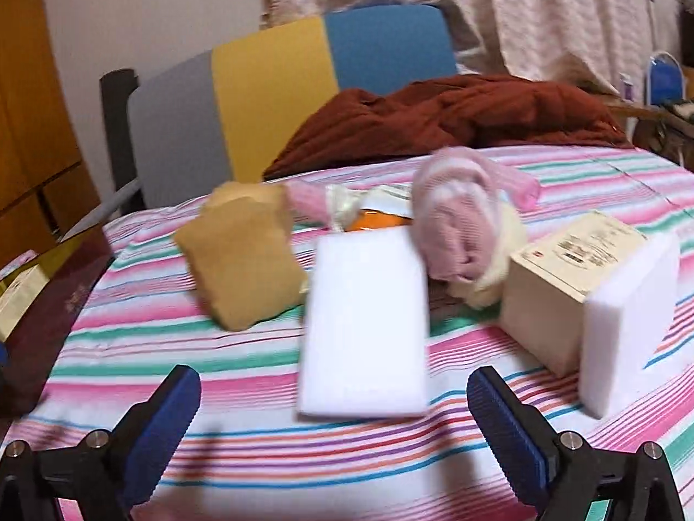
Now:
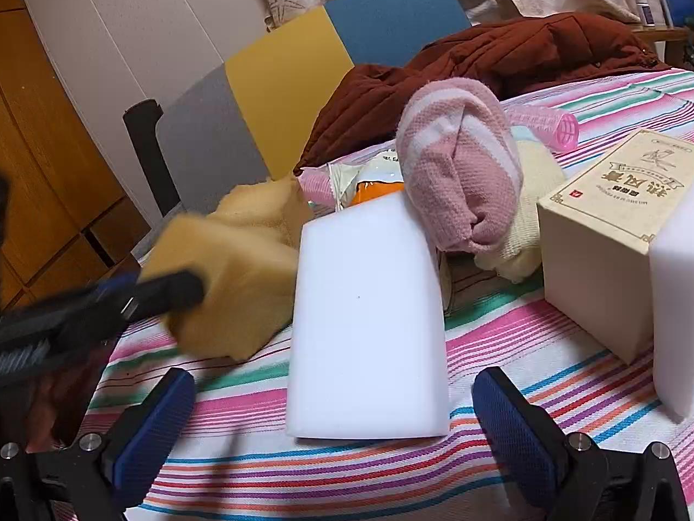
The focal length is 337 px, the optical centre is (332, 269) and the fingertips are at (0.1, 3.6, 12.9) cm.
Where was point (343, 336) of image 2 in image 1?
[355, 336]
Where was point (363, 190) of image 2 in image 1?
[365, 216]
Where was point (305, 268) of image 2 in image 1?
[320, 279]
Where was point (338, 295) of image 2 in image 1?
[350, 304]
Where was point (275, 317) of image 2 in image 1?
[259, 308]
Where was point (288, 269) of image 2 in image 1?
[277, 269]
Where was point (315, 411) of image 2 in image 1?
[324, 394]
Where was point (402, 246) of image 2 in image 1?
[405, 271]
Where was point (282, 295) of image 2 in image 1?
[268, 290]
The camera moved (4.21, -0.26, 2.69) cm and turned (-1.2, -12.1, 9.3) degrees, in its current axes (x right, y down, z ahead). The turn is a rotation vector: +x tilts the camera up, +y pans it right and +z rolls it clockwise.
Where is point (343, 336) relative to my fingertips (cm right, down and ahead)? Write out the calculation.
Same point in image 1: (355, 336)
Lens distortion: small
Without the rotation = (355, 336) rotated by (1.2, 12.1, -9.3) degrees = (439, 321)
Shift in x = 439 - 343 = 96 px
Pixels from centre = 439 - 332 = 107 px
Depth = (focal length * move right - pixels from centre * move ahead) / shift = (337 * 4.21 - 107 * 2.69) / 96 = (1418.77 - 287.83) / 96 = 1130.94 / 96 = 11.8 cm
Right of the camera = (x - centre x) * depth / focal length = (343 - 332) * 11.8 / 337 = 0.4 cm
Down from the camera = (y - centre y) * depth / focal length = (336 - 269) * 11.8 / 337 = 2.3 cm
From the fingertips = (right, down, depth) - fingertips = (0.4, 2.3, 11.8) - (0.1, 3.6, 12.9) = (0.3, -1.3, -1.1) cm
Between the fingers? maybe
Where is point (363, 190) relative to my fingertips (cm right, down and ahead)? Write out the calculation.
Same point in image 1: (365, 216)
Lens distortion: small
Without the rotation = (365, 216) rotated by (1.2, 12.1, -9.3) degrees = (429, 196)
Shift in x = 429 - 363 = 66 px
Pixels from centre = 429 - 332 = 97 px
Depth = (focal length * move right - pixels from centre * move ahead) / shift = (337 * 4.21 - 97 * 2.69) / 66 = (1418.77 - 260.93) / 66 = 1157.84 / 66 = 17.5 cm
Right of the camera = (x - centre x) * depth / focal length = (363 - 332) * 17.5 / 337 = 1.6 cm
Down from the camera = (y - centre y) * depth / focal length = (190 - 269) * 17.5 / 337 = -4.1 cm
From the fingertips = (right, down, depth) - fingertips = (1.6, -4.1, 17.5) - (0.1, 3.6, 12.9) = (1.5, -7.7, 4.6) cm
Between the fingers? no
